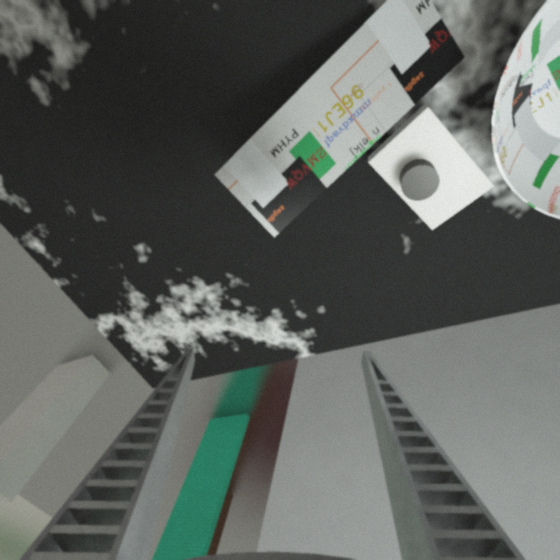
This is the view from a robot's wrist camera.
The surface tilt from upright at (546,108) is 90°.
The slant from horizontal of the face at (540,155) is 53°.
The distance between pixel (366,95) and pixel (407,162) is 5.5 cm.
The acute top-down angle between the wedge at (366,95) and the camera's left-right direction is 44°.
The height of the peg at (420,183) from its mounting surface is 1.5 cm.
